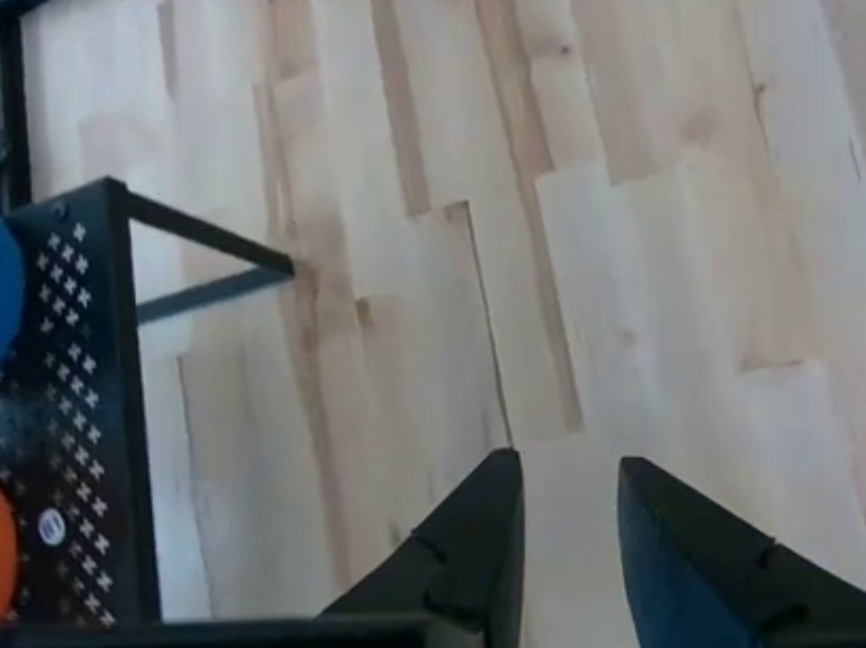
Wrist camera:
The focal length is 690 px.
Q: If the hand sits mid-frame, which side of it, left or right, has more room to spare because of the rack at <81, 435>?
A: Right
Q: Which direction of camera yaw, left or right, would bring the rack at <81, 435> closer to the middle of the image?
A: Left
